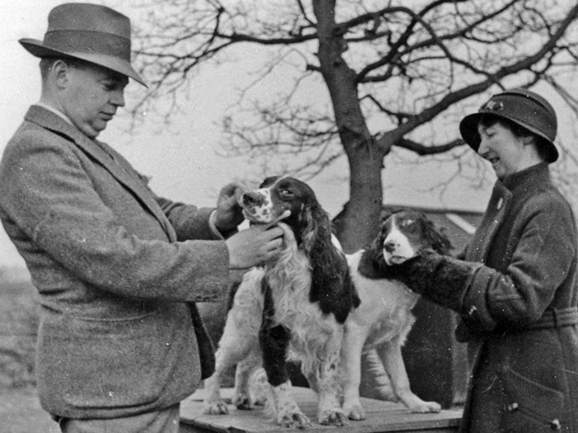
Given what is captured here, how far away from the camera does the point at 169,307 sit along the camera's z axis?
2.26m

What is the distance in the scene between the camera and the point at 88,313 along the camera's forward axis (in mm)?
2099

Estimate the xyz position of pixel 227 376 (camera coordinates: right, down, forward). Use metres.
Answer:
(-0.36, 0.95, 4.54)

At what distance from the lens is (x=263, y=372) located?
12.0 feet

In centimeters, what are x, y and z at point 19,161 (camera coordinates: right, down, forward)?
(-72, -15, 207)

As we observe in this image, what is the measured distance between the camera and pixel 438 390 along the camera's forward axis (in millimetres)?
3963

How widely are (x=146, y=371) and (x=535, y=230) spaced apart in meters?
1.34

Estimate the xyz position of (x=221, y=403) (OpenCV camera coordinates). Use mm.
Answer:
(-312, 863, 3542)

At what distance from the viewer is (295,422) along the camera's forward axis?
117 inches

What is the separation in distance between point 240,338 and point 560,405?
151 cm

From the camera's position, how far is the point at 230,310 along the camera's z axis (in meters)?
3.64

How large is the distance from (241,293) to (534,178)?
1449 mm

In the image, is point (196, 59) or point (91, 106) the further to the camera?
point (196, 59)

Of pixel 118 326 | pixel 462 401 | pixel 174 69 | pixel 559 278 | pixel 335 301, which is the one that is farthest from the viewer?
pixel 174 69

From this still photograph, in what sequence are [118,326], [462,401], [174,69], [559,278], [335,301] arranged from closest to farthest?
[118,326] < [559,278] < [335,301] < [462,401] < [174,69]

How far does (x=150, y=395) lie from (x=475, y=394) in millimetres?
1313

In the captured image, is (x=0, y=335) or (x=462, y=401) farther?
(x=0, y=335)

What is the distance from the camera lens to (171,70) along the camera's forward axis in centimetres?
691

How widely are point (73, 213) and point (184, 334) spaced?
536 mm

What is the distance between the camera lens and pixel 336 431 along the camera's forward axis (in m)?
2.92

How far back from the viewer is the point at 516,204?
272 centimetres

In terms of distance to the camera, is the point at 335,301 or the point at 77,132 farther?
the point at 335,301

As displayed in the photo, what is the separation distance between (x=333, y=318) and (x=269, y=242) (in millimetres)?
1014
